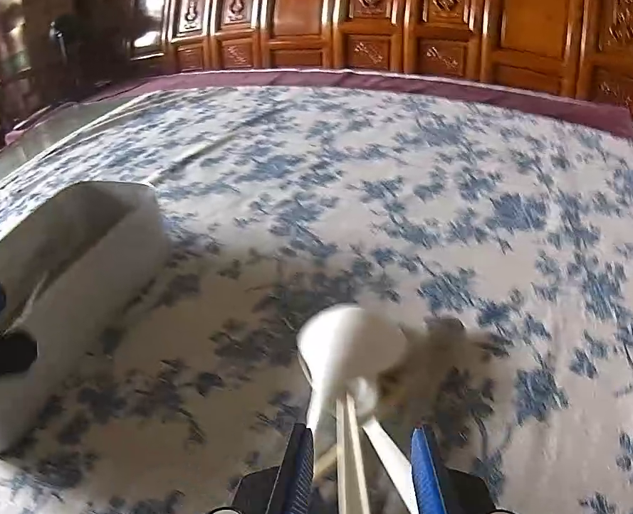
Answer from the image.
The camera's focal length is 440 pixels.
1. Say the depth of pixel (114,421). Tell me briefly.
It's roughly 205 millimetres from the lens.
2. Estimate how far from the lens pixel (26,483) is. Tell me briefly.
It's roughly 175 millimetres from the lens.
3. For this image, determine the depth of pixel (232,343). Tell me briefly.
242 millimetres, roughly.
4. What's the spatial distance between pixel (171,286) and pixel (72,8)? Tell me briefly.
Roughly 2054 millimetres.
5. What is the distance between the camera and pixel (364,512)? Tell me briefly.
I'd say 149 millimetres.
